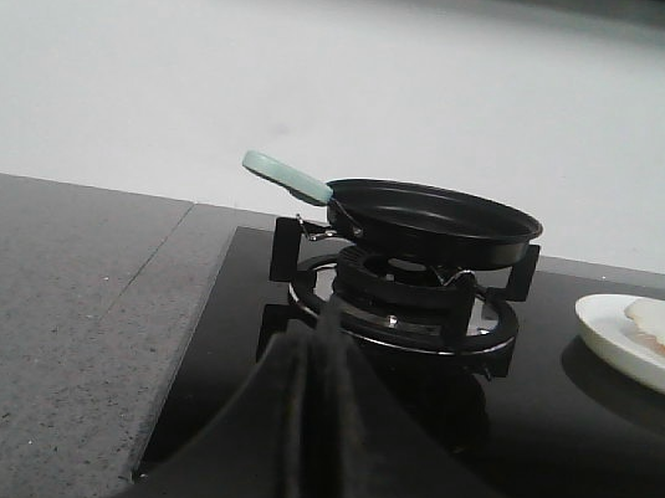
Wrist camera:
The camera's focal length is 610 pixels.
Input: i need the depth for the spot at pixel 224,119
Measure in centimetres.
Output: 70.6
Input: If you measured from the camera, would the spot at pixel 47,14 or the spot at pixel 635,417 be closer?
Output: spot at pixel 635,417
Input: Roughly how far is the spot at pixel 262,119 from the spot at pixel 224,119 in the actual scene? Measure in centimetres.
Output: 4.5
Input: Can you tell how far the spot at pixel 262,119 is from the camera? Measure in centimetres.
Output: 70.8
